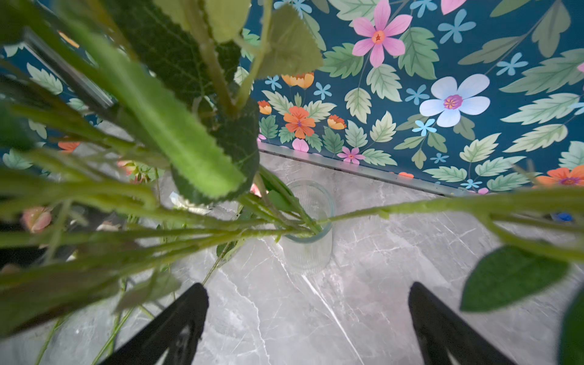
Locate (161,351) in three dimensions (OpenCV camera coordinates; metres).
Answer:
(-0.050, 0.058, 0.074)

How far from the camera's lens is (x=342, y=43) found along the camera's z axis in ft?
0.938

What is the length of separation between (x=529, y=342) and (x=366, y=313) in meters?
0.244

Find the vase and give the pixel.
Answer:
(311, 249)

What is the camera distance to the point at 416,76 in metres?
0.293

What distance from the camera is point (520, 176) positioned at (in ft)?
1.232

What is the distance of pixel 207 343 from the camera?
0.323m

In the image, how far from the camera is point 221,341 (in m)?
0.325

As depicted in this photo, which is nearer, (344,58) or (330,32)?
(330,32)

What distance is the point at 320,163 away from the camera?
0.482 metres

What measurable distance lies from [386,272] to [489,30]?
0.347 m

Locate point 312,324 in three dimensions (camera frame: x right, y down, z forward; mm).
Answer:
(19, 222, 332)

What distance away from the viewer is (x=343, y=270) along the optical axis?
1.214 feet

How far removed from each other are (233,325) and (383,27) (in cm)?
46.2

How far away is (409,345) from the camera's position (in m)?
0.316

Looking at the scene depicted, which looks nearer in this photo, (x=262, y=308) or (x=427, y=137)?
(x=262, y=308)

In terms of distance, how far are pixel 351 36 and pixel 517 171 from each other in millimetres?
375

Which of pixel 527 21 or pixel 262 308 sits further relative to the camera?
pixel 262 308
